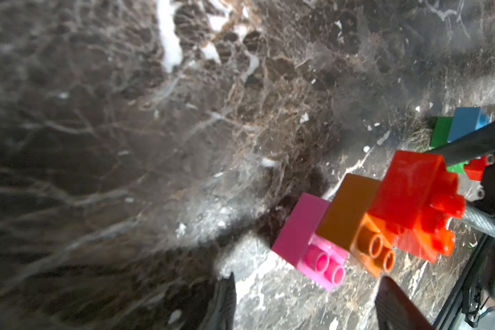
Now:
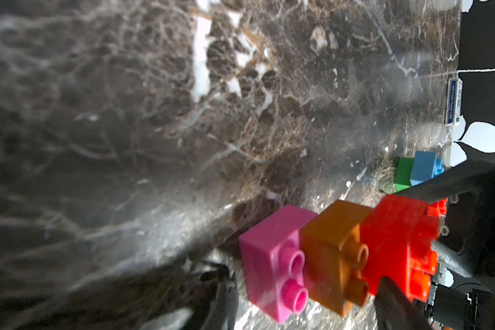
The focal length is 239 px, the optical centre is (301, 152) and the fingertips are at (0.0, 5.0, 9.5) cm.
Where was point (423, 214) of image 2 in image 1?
[438, 175]
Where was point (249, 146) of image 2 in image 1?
[236, 113]
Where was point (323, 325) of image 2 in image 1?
[344, 291]
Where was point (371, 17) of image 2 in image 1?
out of view
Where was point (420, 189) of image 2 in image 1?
[443, 150]
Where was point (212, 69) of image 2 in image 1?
[182, 37]
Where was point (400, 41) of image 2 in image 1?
out of view
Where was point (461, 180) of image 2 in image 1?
[491, 138]
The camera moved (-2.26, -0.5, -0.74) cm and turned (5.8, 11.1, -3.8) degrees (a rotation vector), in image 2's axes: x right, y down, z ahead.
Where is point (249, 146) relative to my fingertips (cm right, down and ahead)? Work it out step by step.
In image 1: (236, 113)
Lens distortion: small
Corrected for the turn = (236, 113) rotated by (-5.8, -11.1, 3.8) degrees = (186, 130)
Disparity in x = 186 - 249 = -63 px
Pixels from centre = 186 - 301 = -115 px
Depth = (focal length · move right - pixels from centre · move ahead) / disparity = (239 · (-2.26) - (-115) · (-0.74)) / (-63) = (-540.14 - 85.1) / (-63) = -625.24 / (-63) = 9.9 cm
Right of the camera = (x - centre x) · depth / focal length = (249 - 301) · 9.9 / 239 = -2.2 cm
Down from the camera = (y - centre y) · depth / focal length = (146 - 152) · 9.9 / 239 = -0.2 cm
From the fingertips = (right, down, depth) - fingertips = (-2.2, -0.2, 9.9) - (0.0, 5.0, 9.5) = (-2.2, -5.2, 0.4) cm
Between the fingers? no
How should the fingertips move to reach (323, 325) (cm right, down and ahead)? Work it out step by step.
In image 1: (344, 291)
Lens distortion: small
Corrected for the turn = (344, 291) rotated by (-5.8, -11.1, 3.8) degrees = (288, 325)
Disparity in x = 288 - 323 = -35 px
Pixels from centre = 288 - 301 = -13 px
Depth = (focal length · move right - pixels from centre · move ahead) / disparity = (239 · (-2.26) - (-13) · (-0.74)) / (-35) = (-540.14 - 9.62) / (-35) = -549.76 / (-35) = 15.7 cm
Right of the camera ≈ 1.4 cm
Down from the camera ≈ 10.7 cm
From the fingertips = (right, down, depth) - fingertips = (1.4, 10.7, 15.7) - (0.0, 5.0, 9.5) = (1.4, 5.7, 6.2) cm
Between the fingers? no
